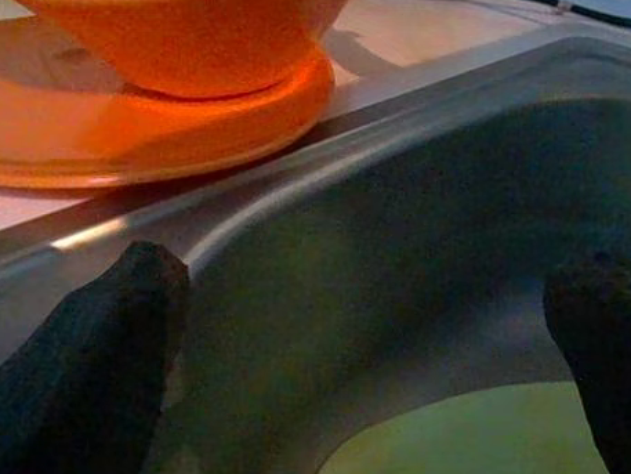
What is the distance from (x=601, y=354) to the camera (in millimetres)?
81

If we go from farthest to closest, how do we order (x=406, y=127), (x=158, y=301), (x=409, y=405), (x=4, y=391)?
(x=409, y=405) → (x=406, y=127) → (x=158, y=301) → (x=4, y=391)

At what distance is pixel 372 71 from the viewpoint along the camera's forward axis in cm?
32.4

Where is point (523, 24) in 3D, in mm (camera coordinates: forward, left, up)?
(400, -154, 156)

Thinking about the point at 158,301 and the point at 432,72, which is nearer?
the point at 158,301

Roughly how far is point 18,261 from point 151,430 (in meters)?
0.121

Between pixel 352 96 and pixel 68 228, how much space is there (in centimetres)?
15.8

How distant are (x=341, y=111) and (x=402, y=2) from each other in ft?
0.717

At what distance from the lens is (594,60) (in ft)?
1.129

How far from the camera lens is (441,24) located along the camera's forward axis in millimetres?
399

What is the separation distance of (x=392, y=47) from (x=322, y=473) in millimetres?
259

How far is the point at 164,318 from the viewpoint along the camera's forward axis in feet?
0.283

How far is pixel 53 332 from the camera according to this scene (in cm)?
7.1

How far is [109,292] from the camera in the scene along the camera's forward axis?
0.079 meters

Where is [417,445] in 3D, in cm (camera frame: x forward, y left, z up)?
(29.2, -5.4, -11.1)

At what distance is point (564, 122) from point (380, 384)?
0.185 meters

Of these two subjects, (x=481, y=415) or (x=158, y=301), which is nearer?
(x=158, y=301)

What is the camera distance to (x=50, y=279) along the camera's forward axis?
17.4 centimetres

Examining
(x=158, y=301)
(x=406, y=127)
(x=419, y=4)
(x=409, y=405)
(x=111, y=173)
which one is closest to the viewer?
(x=158, y=301)

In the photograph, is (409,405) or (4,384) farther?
(409,405)

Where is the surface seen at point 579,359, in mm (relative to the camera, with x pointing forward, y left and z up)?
(88, -43, -20)

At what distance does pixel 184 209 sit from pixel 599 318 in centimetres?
15.6

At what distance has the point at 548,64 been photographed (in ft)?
1.111
